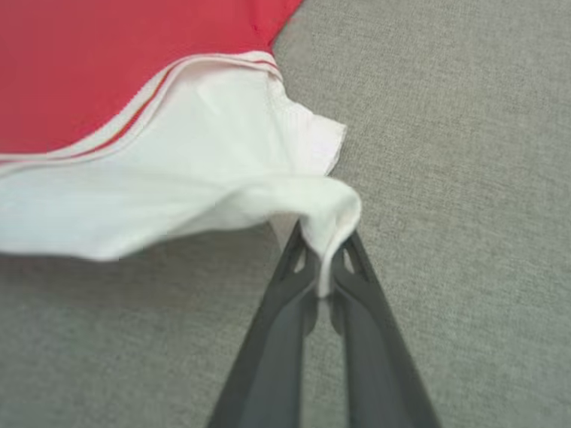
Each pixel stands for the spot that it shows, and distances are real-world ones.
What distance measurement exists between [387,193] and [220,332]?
0.09m

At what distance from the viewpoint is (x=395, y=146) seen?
0.556 feet

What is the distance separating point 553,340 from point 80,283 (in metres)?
0.18

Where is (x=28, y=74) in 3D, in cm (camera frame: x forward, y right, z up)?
(20.0, -13.8, 7.5)

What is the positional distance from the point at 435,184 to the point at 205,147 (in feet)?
0.33

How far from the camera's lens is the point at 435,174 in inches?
6.37

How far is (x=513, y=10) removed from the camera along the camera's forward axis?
0.715 ft

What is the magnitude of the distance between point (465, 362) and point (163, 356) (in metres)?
0.11

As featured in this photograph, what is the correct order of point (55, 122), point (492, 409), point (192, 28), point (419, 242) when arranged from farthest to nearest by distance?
point (192, 28) > point (55, 122) > point (419, 242) > point (492, 409)

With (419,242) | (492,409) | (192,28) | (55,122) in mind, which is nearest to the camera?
(492,409)

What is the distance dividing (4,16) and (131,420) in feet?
0.78

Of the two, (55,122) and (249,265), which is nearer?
(249,265)

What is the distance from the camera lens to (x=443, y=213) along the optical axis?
154mm

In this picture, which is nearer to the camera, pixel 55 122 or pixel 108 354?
pixel 108 354

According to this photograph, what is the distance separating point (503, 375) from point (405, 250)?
5.5cm

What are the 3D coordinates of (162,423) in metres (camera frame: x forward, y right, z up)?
(0.133, -0.042, -0.072)

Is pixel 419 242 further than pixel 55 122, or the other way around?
pixel 55 122

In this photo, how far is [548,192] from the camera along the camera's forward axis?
15.6cm

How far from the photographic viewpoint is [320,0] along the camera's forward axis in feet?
0.73

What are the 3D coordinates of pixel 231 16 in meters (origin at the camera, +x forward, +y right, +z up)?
(0.209, -0.032, 0.115)

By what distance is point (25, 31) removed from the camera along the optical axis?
0.701 ft

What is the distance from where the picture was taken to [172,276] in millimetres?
152

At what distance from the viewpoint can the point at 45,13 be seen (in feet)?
0.72
